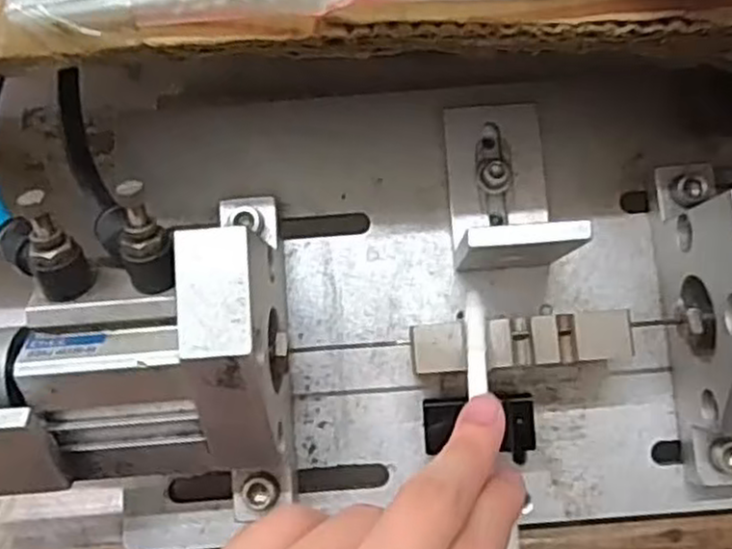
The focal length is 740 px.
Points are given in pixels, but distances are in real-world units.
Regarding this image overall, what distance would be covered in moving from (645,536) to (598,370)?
0.060m

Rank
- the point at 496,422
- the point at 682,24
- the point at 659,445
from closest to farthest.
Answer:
the point at 682,24 < the point at 496,422 < the point at 659,445

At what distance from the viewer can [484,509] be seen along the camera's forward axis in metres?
0.198

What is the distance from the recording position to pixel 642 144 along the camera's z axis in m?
0.271

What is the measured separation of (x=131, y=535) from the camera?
267 millimetres

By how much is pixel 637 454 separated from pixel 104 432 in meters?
0.178

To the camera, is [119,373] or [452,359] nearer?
[119,373]

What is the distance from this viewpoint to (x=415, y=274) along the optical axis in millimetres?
272

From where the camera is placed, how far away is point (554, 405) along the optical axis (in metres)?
0.264

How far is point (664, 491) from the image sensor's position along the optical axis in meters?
0.260

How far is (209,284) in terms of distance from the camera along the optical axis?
8.10 inches

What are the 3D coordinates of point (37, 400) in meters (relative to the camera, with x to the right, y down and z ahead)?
(-0.092, 0.035, 0.214)

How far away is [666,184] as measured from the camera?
0.257 meters

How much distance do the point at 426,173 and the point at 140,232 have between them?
11.1cm

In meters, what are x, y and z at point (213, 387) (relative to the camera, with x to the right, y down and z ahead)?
(-0.042, 0.031, 0.211)

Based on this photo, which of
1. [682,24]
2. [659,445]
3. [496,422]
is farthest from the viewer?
[659,445]

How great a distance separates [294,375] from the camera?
26.9cm

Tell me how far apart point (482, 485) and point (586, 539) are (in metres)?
0.085

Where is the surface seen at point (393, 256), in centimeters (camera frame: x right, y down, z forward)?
(1.1, -0.7, 27.3)

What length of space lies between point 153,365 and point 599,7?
15.7cm

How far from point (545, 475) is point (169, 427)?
0.424 feet

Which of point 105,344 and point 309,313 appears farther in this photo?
point 309,313
